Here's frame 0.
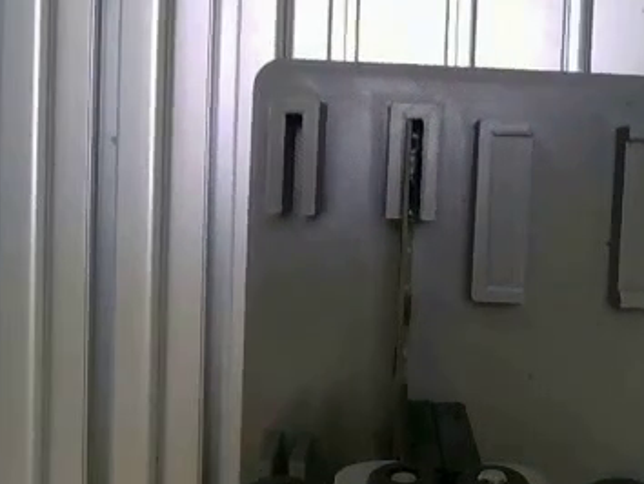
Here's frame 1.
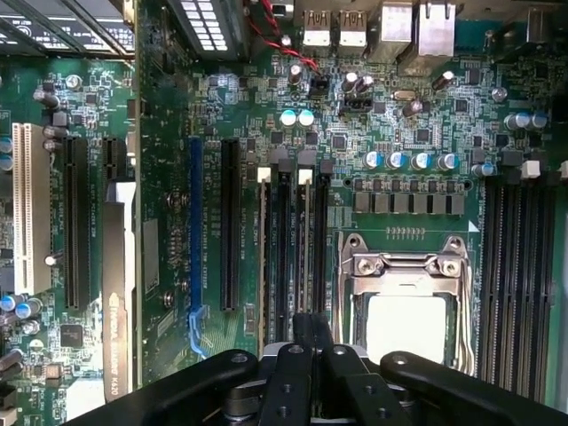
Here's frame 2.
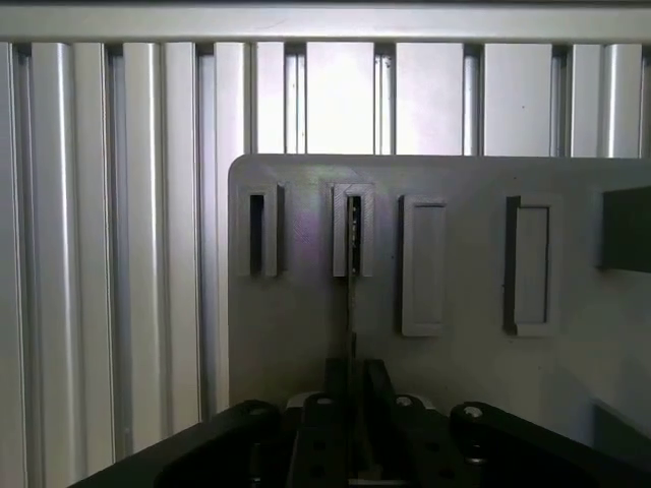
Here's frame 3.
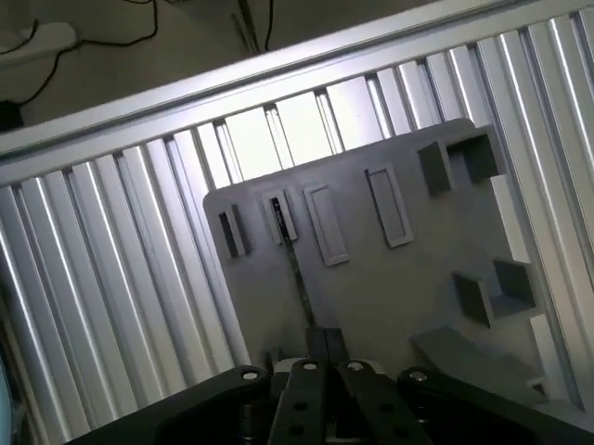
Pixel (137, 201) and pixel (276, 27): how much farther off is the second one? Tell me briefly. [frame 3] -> 82.6 centimetres behind.
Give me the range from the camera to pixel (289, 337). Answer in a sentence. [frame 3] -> That's 26.7 centimetres.
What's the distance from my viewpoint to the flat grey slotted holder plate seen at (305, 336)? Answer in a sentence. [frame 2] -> That's 17.3 centimetres.
